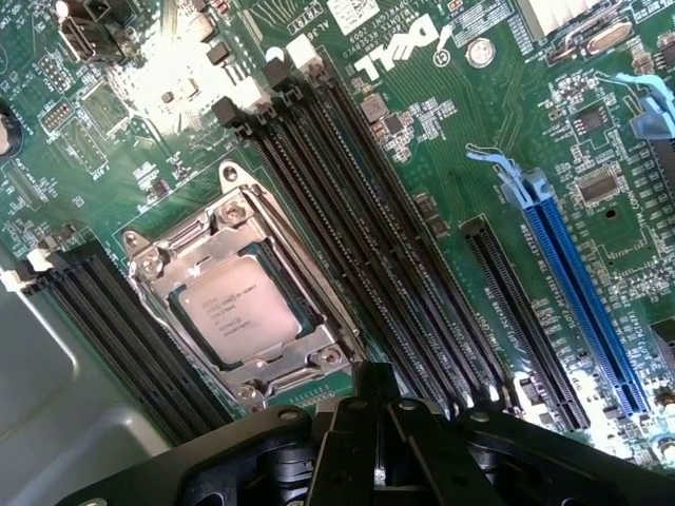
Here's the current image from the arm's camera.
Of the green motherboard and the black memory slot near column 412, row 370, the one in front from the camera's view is the green motherboard.
